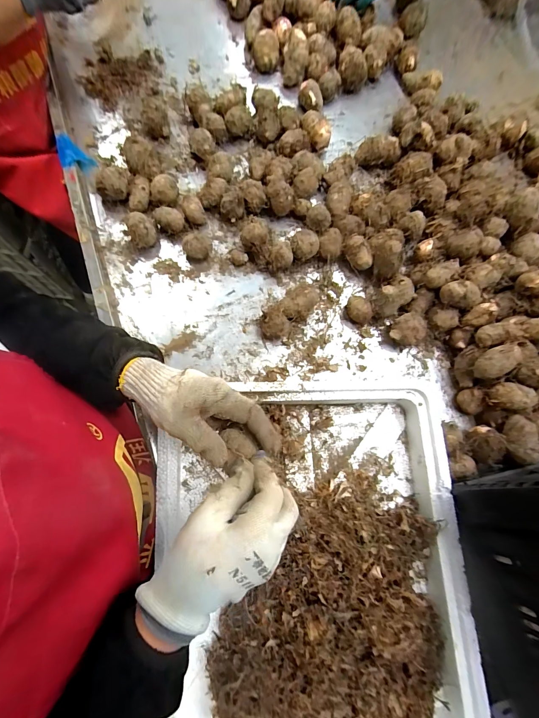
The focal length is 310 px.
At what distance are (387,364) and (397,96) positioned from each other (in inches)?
21.50

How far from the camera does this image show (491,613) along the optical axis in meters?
0.390

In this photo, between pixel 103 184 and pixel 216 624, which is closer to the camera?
pixel 216 624

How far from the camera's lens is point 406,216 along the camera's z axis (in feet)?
1.833

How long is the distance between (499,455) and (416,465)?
0.111 m

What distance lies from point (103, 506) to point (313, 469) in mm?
294

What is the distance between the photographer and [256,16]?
707mm

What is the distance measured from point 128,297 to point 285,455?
35.4 centimetres

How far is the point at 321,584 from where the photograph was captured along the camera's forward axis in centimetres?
34.7

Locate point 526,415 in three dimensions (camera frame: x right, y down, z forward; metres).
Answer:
(0.342, 0.082, 0.446)

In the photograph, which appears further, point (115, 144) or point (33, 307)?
point (115, 144)

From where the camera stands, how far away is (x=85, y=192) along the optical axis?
554 millimetres

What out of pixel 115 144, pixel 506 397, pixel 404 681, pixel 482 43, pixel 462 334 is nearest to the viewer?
pixel 404 681

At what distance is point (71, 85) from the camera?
64.0 centimetres

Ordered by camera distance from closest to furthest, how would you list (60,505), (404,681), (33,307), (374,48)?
1. (60,505)
2. (33,307)
3. (404,681)
4. (374,48)

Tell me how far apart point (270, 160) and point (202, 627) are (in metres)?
0.646

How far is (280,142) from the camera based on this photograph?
60.0 centimetres

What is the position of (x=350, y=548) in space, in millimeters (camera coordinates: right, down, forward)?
(94, 227, 357)

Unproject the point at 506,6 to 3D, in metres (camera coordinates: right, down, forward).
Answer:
(0.469, -0.697, 0.760)

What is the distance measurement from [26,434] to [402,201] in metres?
0.618

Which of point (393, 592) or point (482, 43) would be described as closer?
point (393, 592)

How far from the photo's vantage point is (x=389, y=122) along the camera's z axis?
67.3 centimetres

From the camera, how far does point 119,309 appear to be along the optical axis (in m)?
0.501
